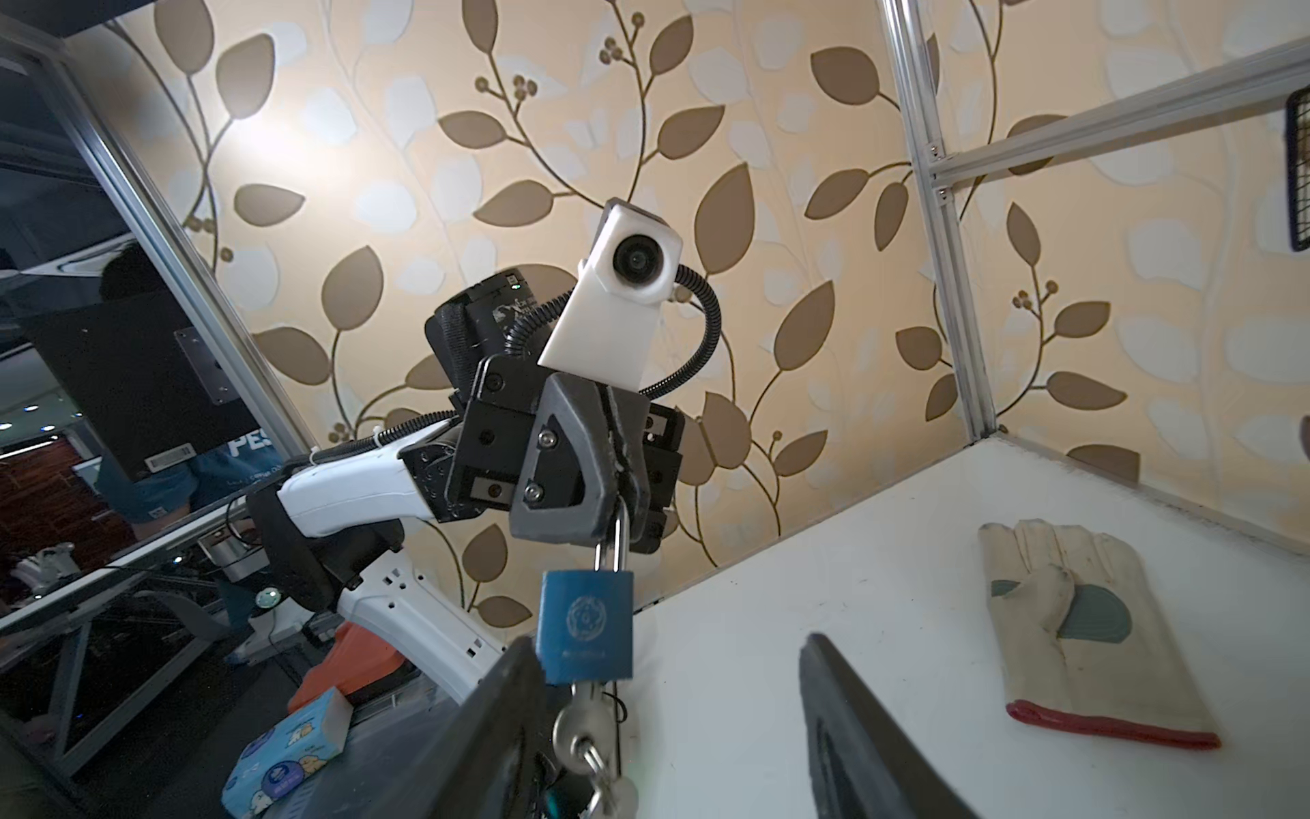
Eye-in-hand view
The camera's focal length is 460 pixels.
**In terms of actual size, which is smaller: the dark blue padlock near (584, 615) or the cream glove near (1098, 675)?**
The dark blue padlock.

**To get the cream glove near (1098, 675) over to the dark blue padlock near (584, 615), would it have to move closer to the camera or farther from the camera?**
Closer.

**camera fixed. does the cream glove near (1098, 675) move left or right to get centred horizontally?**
Left.

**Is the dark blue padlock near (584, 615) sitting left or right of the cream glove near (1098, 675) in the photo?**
Left.

